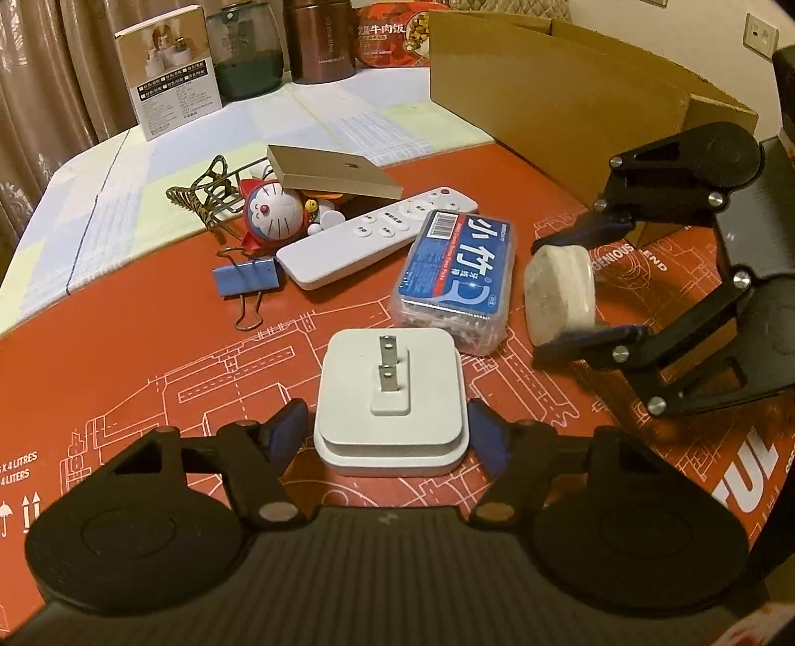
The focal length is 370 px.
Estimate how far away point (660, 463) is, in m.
0.065
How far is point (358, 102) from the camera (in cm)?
43.1
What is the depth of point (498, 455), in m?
0.104
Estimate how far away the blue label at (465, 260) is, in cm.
19.7
